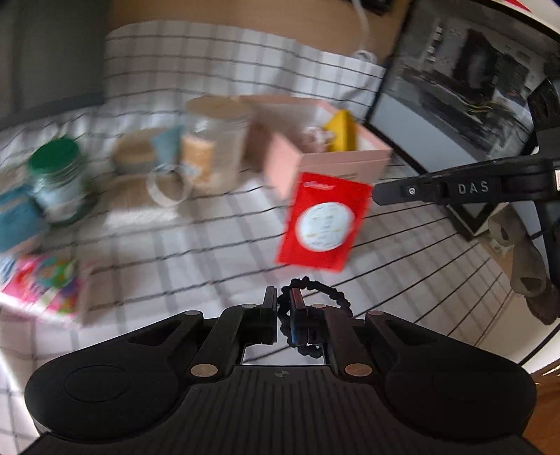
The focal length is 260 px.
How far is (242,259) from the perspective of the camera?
238mm

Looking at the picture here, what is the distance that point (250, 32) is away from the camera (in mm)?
363

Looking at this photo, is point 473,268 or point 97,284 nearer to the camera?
point 97,284

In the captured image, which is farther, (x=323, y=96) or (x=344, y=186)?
(x=323, y=96)

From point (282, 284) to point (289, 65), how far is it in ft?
1.376

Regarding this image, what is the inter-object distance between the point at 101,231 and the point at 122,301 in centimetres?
8.5

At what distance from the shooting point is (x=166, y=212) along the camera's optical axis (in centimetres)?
24.4

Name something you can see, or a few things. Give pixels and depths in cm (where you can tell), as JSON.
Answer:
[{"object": "black hair tie", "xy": [315, 291]}, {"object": "red pouch", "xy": [324, 224], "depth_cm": 21.5}]

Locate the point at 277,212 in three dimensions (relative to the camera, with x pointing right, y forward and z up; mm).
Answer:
(-4, 289, 20)

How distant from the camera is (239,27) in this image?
1.150 feet

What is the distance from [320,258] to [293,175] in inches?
4.28

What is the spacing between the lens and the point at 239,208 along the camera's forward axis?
0.915 feet

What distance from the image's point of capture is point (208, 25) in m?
0.328

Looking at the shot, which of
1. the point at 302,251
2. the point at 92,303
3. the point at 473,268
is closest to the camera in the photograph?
the point at 92,303

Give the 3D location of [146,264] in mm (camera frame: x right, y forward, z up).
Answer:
(-120, 208, -31)

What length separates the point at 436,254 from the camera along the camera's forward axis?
0.996ft

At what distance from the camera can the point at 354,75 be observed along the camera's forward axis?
469 millimetres

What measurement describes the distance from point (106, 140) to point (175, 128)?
0.134m
